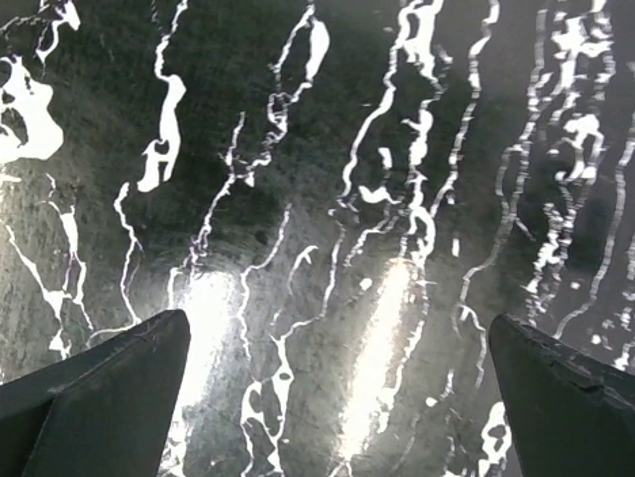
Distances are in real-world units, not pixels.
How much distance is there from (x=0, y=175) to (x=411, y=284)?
203 millimetres

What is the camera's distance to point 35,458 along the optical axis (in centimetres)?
7.9

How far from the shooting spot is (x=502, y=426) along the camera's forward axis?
0.339 metres

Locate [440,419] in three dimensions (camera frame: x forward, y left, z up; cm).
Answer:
(31.9, -7.6, -11.2)

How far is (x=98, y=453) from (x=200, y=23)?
194mm

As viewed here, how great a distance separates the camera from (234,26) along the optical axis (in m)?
0.244

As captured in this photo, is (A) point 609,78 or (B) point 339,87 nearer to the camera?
(B) point 339,87

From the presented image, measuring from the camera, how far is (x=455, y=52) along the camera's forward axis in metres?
0.284

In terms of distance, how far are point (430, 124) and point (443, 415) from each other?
0.175m

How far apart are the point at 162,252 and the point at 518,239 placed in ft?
0.682

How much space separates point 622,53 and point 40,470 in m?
0.370

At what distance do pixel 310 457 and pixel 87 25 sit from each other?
0.238 meters

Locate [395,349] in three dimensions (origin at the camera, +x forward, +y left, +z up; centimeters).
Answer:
(30.0, -4.5, -6.4)

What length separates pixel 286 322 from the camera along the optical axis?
0.274m

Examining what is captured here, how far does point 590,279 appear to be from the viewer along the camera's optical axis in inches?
13.59

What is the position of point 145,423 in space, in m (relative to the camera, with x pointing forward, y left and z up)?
(0.120, 0.039, -0.042)

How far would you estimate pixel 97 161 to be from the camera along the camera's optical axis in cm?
23.3

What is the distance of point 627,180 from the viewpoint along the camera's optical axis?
1.124 ft

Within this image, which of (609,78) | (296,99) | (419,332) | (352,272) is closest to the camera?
(296,99)

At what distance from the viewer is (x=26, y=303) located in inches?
9.10

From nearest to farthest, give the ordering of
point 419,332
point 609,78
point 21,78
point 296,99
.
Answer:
point 21,78
point 296,99
point 419,332
point 609,78

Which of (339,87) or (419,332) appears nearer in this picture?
(339,87)

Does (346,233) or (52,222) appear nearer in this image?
(52,222)
